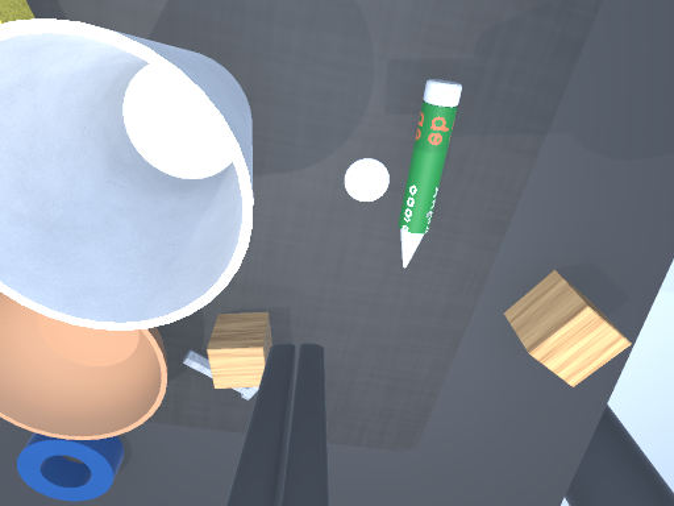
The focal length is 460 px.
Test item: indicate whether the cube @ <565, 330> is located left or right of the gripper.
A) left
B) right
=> B
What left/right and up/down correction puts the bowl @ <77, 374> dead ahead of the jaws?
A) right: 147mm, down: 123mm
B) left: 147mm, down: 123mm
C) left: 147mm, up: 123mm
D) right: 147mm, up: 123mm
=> B
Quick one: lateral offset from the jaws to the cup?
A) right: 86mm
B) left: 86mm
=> B
